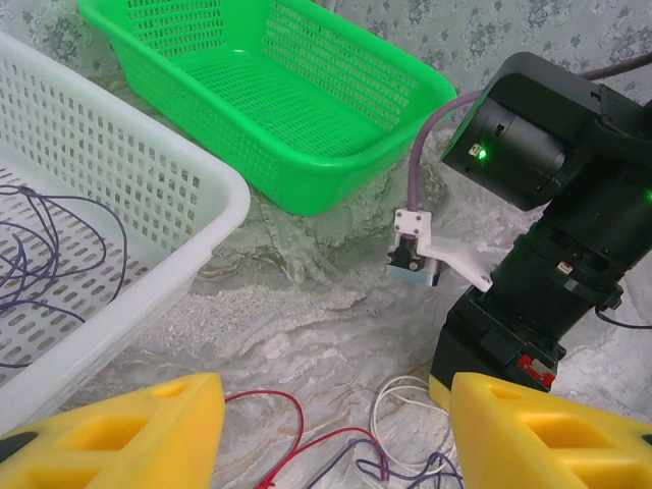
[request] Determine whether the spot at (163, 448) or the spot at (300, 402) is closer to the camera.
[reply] the spot at (163, 448)
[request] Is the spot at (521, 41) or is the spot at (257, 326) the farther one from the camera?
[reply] the spot at (521, 41)
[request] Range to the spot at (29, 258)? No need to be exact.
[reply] about 12 inches
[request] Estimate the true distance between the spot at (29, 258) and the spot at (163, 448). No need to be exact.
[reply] about 12 inches
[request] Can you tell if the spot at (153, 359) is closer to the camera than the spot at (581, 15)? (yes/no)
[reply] yes
